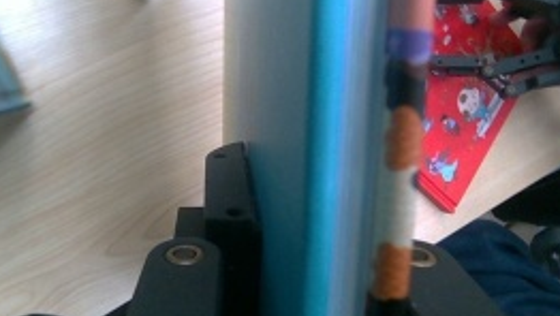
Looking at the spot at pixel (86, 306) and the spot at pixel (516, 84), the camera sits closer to the spot at pixel (86, 306).
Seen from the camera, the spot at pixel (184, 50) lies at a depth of 32.3 centimeters.
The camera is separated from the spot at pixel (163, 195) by 32.0 centimeters.
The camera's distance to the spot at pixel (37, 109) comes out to 27.9 centimeters.
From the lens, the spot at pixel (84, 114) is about 29.3 centimeters away.
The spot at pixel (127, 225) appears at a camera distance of 30.8 centimeters.
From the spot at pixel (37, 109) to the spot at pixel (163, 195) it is 10.0 centimeters.
